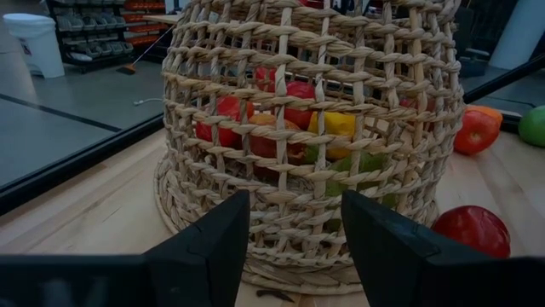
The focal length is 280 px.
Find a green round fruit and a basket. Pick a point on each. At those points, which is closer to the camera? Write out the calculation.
Green round fruit: at (532, 122), depth: about 56.6 cm
Basket: at (377, 65), depth: about 20.4 cm
Compare the depths: 20.4 < 56.6
Answer: basket
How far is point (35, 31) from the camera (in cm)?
299.4
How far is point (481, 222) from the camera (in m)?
0.26
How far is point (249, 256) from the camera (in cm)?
24.6
